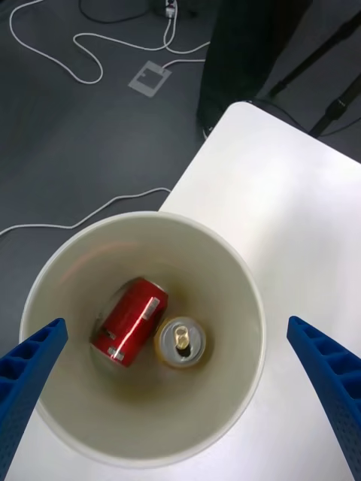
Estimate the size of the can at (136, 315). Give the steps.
Actual span ≈ 11.6 cm
Edges: (108, 356), (157, 285)
Span in the image = sqrt((157 - 108)^2 + (356 - 285)^2) = 86 px
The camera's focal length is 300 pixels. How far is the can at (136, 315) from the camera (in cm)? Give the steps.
Distance from the camera = focal length * actual span / span in the image = 300 * 11.6 / 86 = 40.5 cm
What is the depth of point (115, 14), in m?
1.87
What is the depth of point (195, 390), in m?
0.32
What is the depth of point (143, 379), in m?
0.39
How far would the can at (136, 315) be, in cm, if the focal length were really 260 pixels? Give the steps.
Distance from the camera = focal length * actual span / span in the image = 260 * 11.6 / 86 = 35.1 cm
